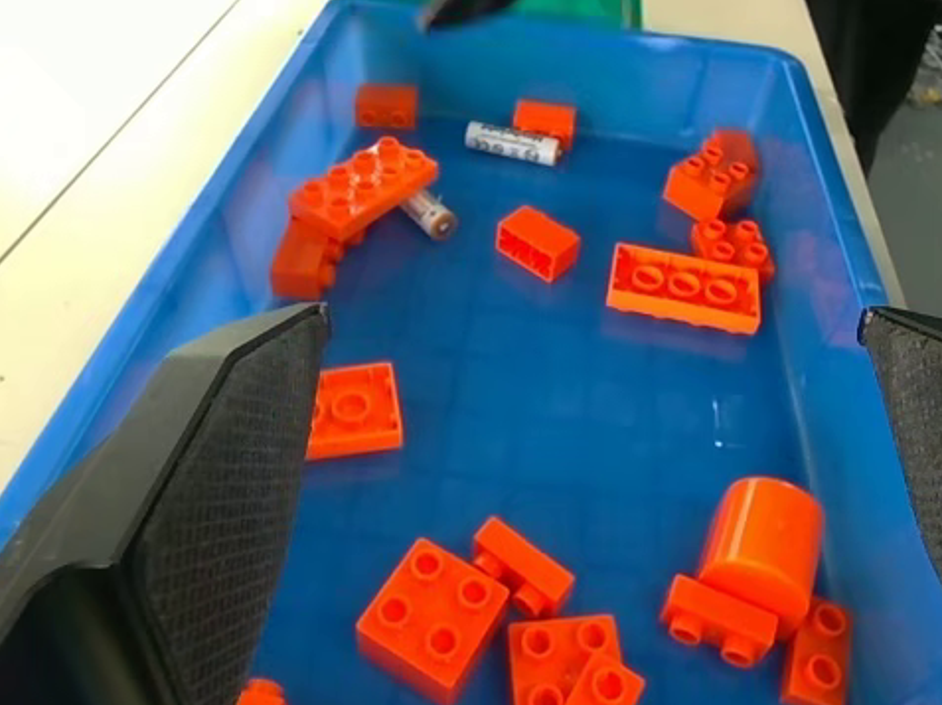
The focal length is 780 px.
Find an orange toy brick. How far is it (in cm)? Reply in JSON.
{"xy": [431, 623], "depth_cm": 20.7}
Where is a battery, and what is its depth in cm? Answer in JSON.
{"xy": [488, 139], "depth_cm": 37.6}
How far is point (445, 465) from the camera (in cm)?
25.8
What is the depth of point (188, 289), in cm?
24.6
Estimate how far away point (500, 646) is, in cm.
21.7
